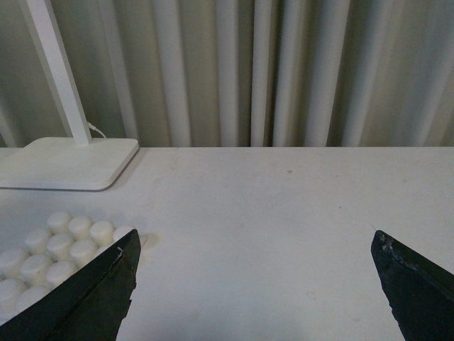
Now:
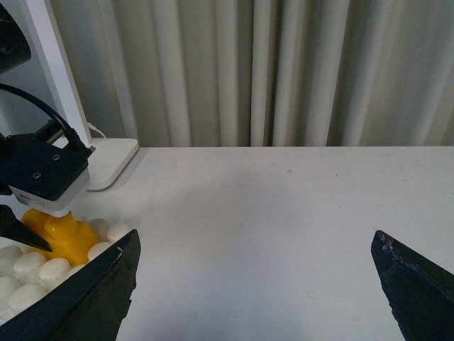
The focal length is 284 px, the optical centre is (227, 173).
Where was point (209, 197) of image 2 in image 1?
[209, 198]
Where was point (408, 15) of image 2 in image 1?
[408, 16]
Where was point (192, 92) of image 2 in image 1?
[192, 92]
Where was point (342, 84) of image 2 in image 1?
[343, 84]
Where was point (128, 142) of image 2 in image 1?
[128, 142]
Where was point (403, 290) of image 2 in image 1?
on the gripper
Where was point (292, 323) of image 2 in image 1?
[293, 324]
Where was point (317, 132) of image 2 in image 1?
[317, 133]
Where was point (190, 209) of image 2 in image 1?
[190, 210]
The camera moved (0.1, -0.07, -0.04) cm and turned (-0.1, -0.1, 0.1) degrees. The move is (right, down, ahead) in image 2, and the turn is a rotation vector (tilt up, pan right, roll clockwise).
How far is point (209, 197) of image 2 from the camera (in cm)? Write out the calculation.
In image 1: (209, 198)
Lens distortion: small
Corrected for the turn = (209, 198) rotated by (0.1, 0.1, -0.1) degrees = (210, 198)
Parallax in x = 210 - 209 = 1 px, too small to triangulate
Estimated depth ≈ 41.7 cm
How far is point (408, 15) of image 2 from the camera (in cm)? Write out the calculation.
In image 1: (408, 16)
Lens distortion: small
Corrected for the turn = (408, 16) rotated by (0.1, 0.1, -0.1) degrees = (409, 15)
Parallax in x = 409 - 408 = 1 px, too small to triangulate
Estimated depth ≈ 46.4 cm
